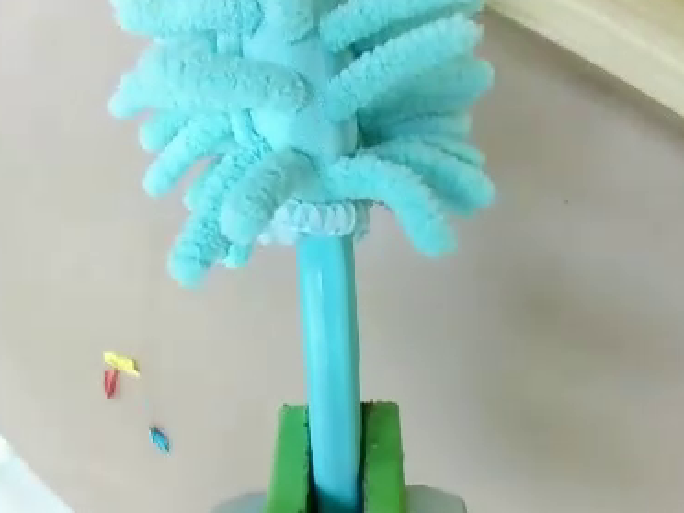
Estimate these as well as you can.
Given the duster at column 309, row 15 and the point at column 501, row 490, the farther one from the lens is the point at column 501, row 490.
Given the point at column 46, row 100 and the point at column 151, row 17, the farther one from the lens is the point at column 46, row 100.
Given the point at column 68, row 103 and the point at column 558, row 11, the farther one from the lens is the point at column 68, row 103.
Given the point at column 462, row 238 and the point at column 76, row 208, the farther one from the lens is the point at column 76, row 208.
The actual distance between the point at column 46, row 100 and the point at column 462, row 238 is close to 0.304 metres.
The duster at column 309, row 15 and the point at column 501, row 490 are 0.303 metres apart.
